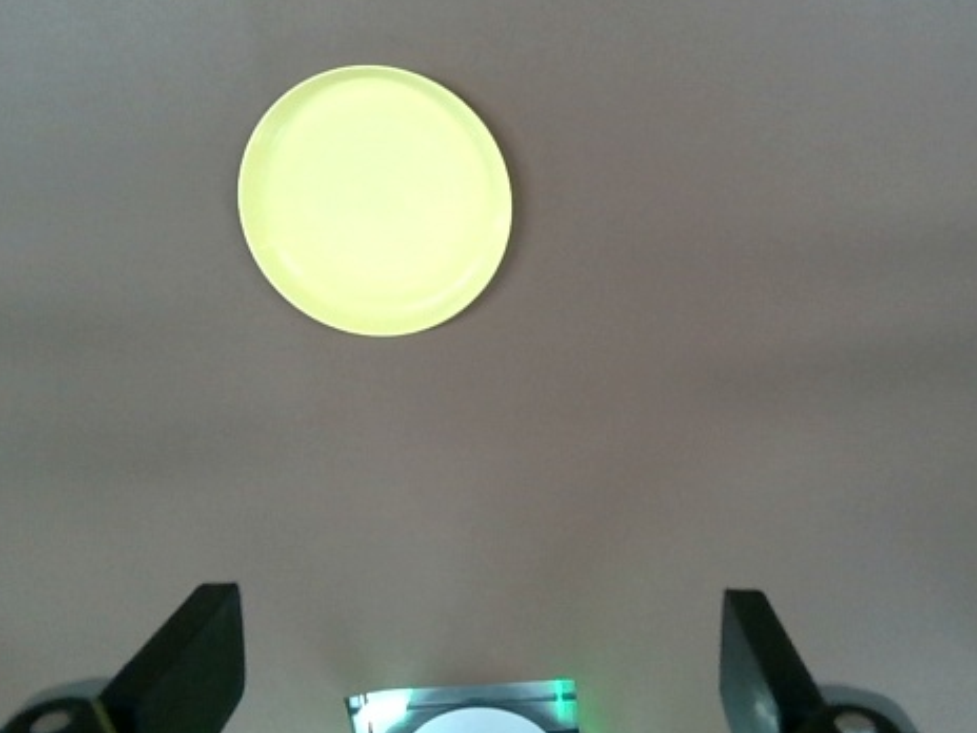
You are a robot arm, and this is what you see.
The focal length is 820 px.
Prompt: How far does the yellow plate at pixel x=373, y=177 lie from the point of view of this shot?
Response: It's about 22.1 in away.

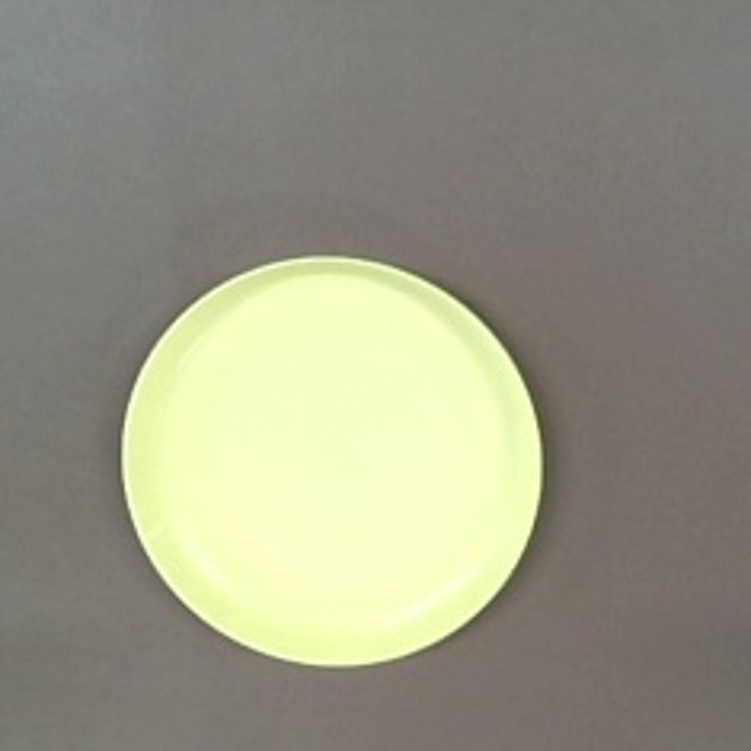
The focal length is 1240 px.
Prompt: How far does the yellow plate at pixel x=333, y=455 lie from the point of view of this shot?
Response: It's about 22.0 in away.

